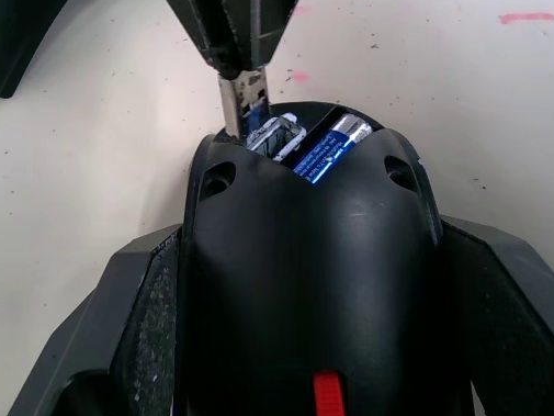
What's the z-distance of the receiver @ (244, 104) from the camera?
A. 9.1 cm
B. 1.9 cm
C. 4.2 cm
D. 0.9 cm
A

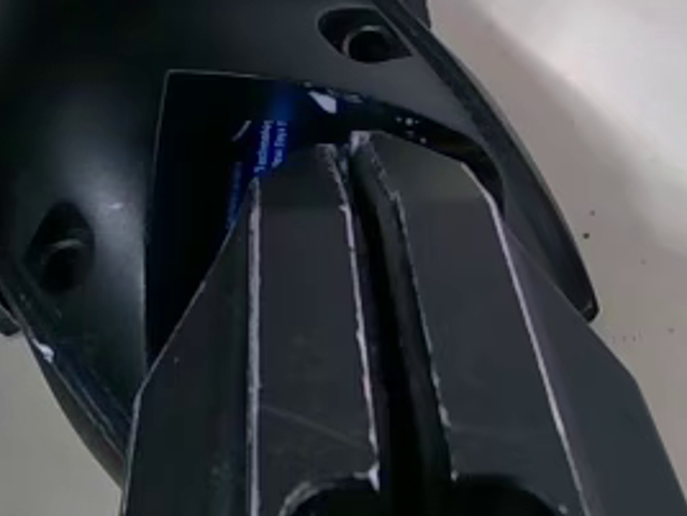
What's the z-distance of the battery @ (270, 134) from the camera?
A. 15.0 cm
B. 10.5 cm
B

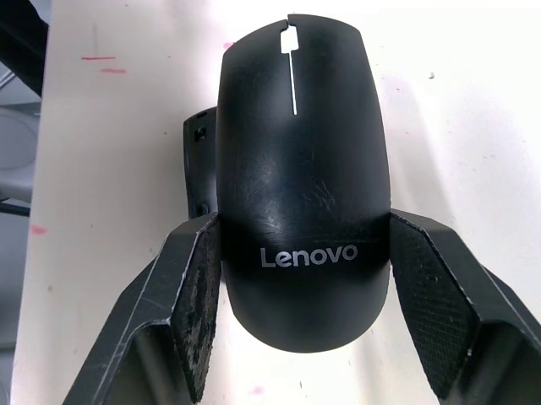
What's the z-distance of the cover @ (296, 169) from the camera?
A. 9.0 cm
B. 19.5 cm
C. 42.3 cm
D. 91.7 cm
A

